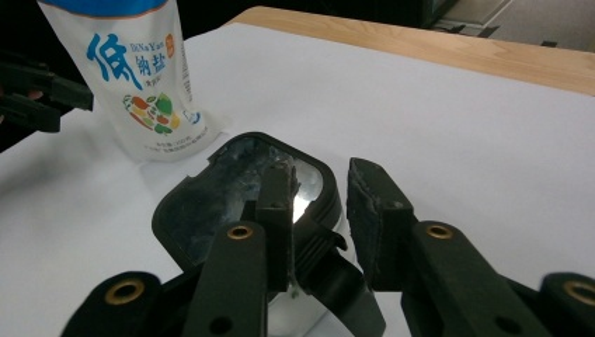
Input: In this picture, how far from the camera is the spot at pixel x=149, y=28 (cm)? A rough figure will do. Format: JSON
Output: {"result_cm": 22}
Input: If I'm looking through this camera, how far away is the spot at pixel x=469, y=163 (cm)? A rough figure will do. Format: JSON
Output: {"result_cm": 22}
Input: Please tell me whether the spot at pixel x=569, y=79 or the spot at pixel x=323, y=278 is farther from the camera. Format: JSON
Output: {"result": "spot at pixel x=569, y=79"}
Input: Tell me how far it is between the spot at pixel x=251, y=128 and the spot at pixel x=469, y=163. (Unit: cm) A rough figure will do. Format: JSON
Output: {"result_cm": 20}
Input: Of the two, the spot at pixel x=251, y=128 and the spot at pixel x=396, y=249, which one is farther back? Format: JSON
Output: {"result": "spot at pixel x=251, y=128"}
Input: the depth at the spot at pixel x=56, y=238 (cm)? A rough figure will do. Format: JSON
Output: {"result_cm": 28}
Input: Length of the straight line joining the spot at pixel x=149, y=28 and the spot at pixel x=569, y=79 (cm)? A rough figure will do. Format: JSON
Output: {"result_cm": 35}
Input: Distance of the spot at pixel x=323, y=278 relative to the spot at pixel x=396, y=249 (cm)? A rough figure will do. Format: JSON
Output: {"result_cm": 5}
